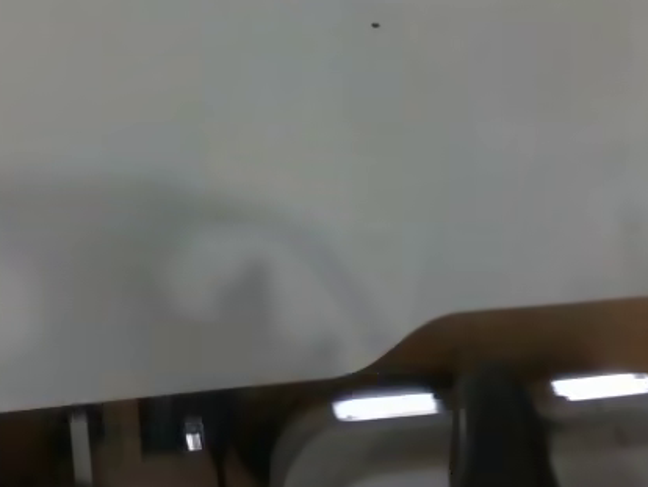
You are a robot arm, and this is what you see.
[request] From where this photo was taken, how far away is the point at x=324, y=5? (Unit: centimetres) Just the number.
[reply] 42.3
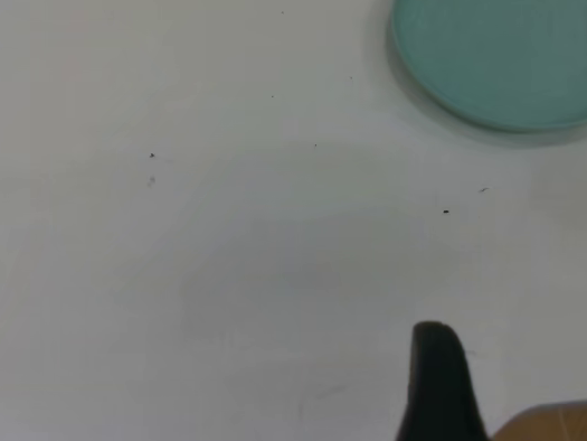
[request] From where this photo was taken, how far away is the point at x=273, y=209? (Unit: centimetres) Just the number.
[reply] 47.0
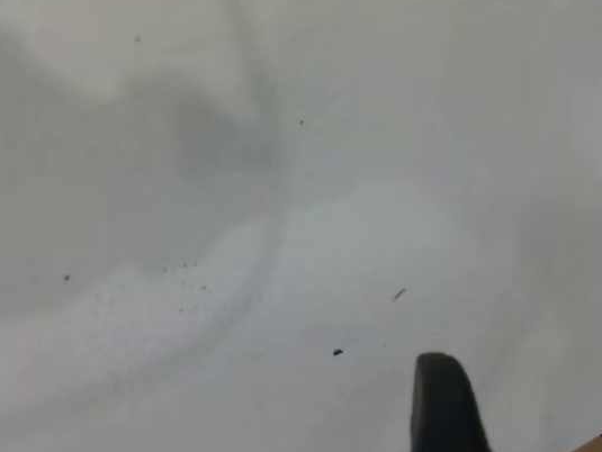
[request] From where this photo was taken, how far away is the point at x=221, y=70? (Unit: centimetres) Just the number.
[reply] 19.8
